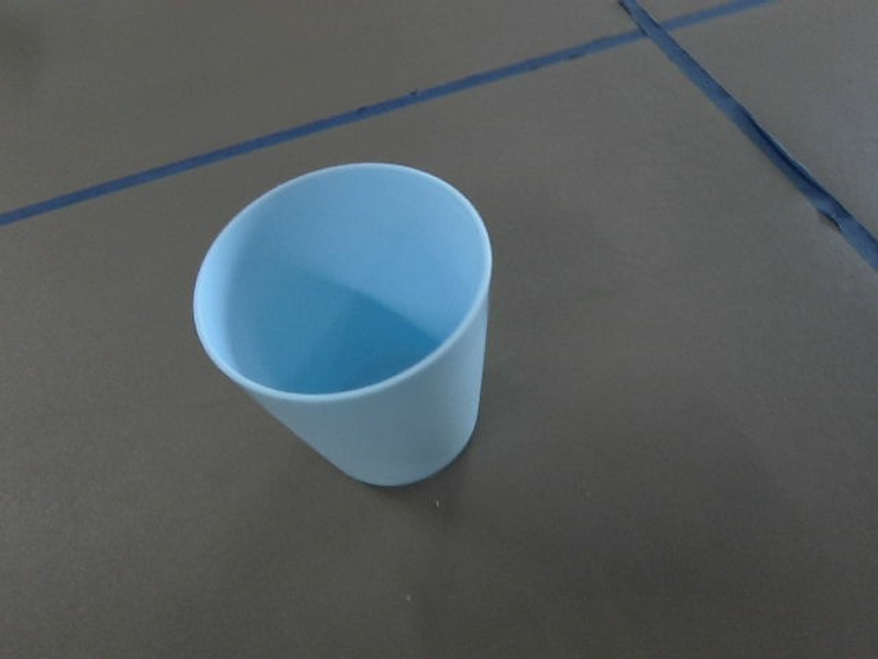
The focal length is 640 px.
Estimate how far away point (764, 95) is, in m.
0.301
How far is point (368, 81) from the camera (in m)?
0.350
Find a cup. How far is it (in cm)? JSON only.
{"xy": [339, 305], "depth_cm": 21.2}
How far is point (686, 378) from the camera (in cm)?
22.1
